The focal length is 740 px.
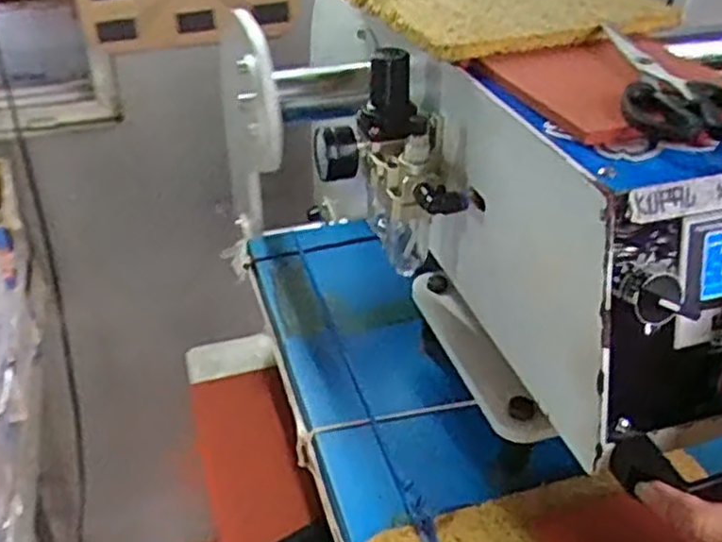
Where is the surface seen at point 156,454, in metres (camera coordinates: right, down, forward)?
(-0.427, 0.383, 1.537)

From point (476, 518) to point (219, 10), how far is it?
2.542 ft

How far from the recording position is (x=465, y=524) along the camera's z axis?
0.49 m

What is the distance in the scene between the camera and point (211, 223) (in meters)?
1.22

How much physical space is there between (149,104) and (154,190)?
16.6 cm

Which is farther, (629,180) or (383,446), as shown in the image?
(383,446)

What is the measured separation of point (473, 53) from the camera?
0.48 metres

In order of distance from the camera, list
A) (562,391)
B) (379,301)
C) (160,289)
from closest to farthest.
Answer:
(562,391) < (379,301) < (160,289)

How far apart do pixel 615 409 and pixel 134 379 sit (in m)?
1.18

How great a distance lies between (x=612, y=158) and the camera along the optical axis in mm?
382

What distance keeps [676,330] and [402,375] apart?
0.911 ft

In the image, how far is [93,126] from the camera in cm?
108.3

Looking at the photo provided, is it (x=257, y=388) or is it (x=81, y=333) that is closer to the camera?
(x=257, y=388)

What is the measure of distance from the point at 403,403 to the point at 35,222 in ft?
2.25

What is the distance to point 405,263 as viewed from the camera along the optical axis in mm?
565

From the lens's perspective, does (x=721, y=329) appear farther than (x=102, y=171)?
No

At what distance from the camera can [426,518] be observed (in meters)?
0.49

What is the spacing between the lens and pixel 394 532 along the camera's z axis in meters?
0.48

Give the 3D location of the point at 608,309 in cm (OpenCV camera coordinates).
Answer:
(12.4, 1.9, 36.8)

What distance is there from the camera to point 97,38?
3.272 ft

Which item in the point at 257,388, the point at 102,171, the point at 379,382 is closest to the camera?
the point at 379,382

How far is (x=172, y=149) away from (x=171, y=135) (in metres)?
0.03

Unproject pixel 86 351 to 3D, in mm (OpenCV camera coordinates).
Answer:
(-508, 149, 1361)
